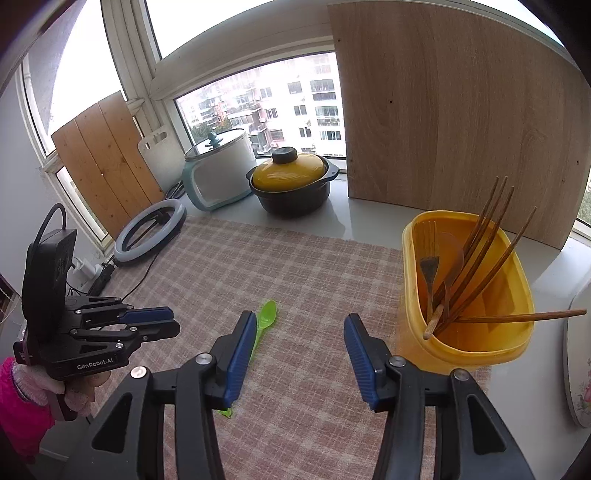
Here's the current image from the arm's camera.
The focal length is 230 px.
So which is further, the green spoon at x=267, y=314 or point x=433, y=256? The green spoon at x=267, y=314
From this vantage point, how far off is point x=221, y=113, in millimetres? About 576mm
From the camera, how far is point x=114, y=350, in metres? About 0.120m
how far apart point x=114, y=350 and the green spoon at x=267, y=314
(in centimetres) About 21.4cm
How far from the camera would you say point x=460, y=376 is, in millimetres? About 61mm
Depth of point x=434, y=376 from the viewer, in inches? About 2.7in
